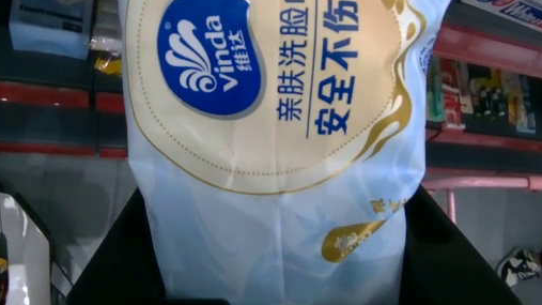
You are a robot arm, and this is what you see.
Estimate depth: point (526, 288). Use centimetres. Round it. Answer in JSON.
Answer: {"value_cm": 178}
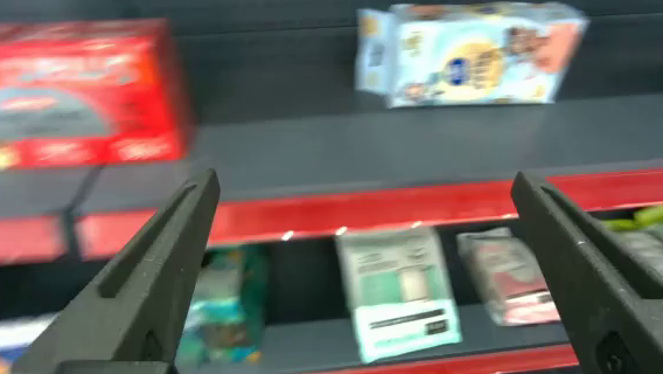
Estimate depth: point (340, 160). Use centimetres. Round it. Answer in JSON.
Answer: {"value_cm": 42}
